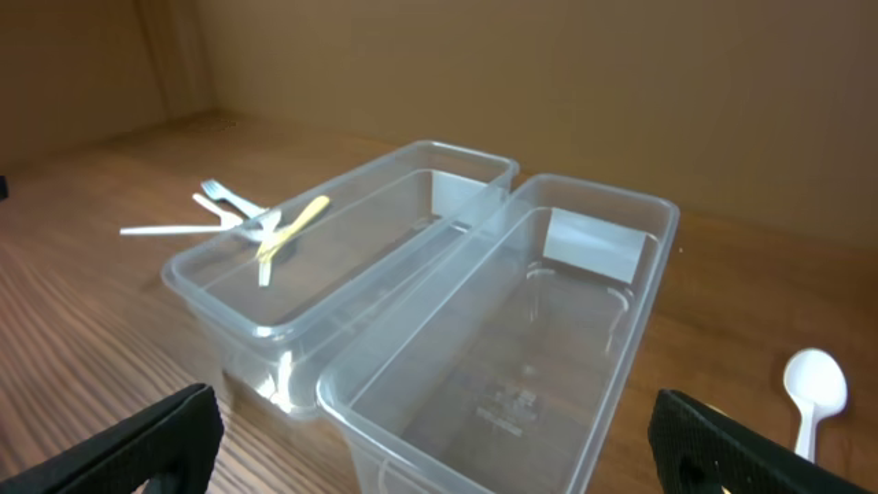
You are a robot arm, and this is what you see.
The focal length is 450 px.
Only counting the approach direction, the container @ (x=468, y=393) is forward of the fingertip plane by 18.6 cm.
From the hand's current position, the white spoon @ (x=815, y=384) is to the right.
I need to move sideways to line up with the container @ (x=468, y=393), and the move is 2.4 cm to the right.
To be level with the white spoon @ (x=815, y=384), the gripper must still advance 17.9 cm.
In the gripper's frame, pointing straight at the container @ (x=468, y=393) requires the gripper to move down.
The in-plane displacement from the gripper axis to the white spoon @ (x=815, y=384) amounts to 27.4 cm to the right and 15.3 cm down.
